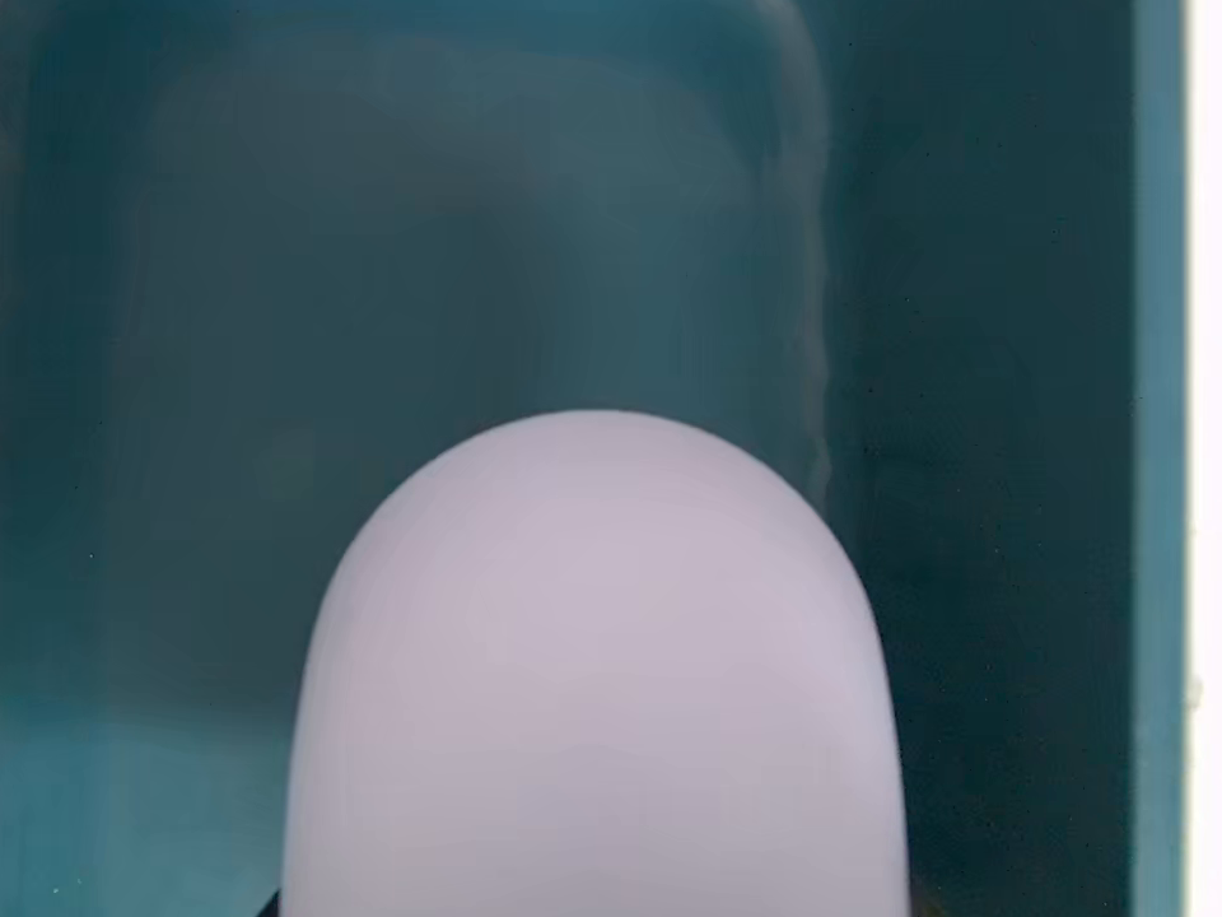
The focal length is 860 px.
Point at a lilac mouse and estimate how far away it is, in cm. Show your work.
Location: (592, 783)
Endpoints: (287, 832), (903, 832)
Apparent size = 903 - 287 = 616 px
Physical size ≈ 5.1 cm
Distance from the camera = focal length · physical size / apparent size = 860 · 5.1 / 616 = 7.1 cm
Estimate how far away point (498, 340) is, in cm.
14.0
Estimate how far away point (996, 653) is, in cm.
10.2
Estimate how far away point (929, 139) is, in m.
0.11
